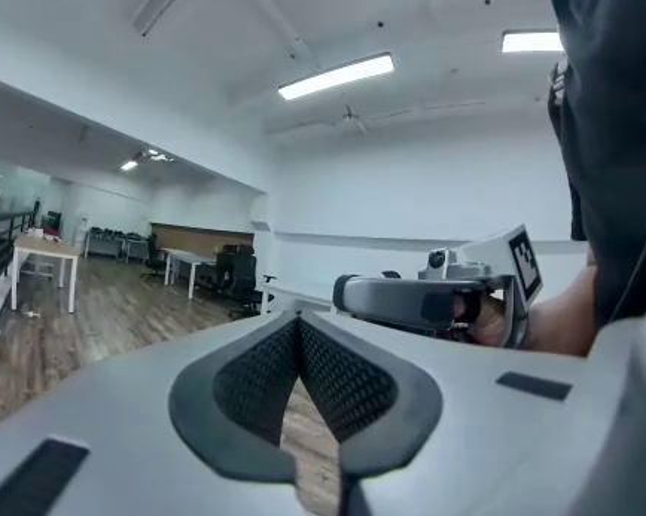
Along the viewing direction, how far away is the point at (157,46), in m?
Answer: About 1.45 m.
What's the distance from my viewpoint to the point at (152,52), in m?
Answer: About 1.44 m.
Find the distance between the point at (441,91) and the camera. Give it in m.
Answer: About 2.19 m.
